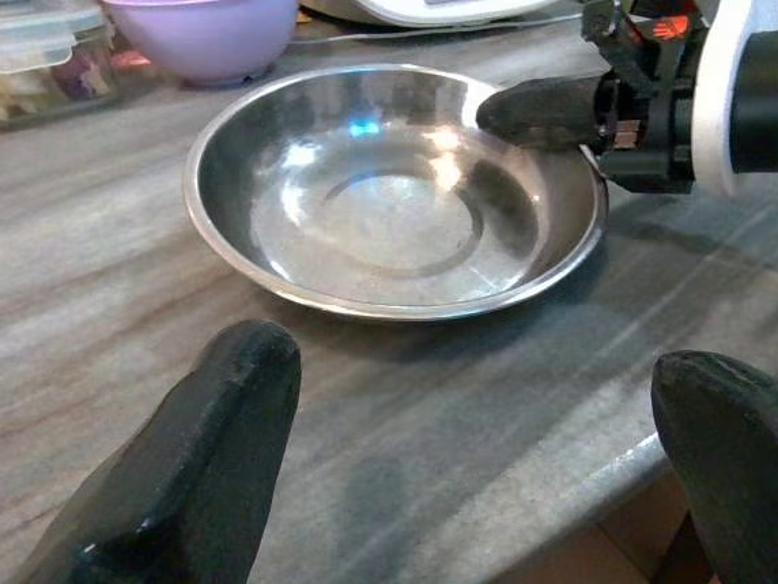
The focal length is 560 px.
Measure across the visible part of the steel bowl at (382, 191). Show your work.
True size ≈ 15.1 cm
Opposite edges: (184, 184), (605, 200)
Apparent size = √((605 - 184)² + (200 - 184)²) = 421 px
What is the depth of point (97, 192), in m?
0.277
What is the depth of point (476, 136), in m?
0.263
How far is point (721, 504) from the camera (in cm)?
8.0
